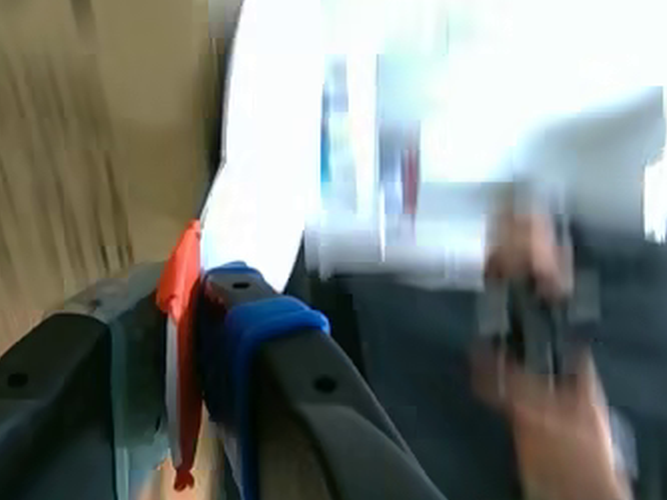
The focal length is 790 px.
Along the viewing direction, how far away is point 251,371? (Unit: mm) Looking through the camera, point 251,371 is about 89 mm away.
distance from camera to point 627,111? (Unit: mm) The distance between the lens and point 627,111 is 2525 mm.
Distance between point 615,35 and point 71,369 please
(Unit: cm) The 3D distance between point 615,35 and point 71,369 comes to 260.0 cm.
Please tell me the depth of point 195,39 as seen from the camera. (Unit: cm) The estimated depth of point 195,39 from the camera is 12.5 cm.
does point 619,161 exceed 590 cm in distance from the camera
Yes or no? no
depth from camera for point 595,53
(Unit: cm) The camera is separated from point 595,53 by 244.2 cm.
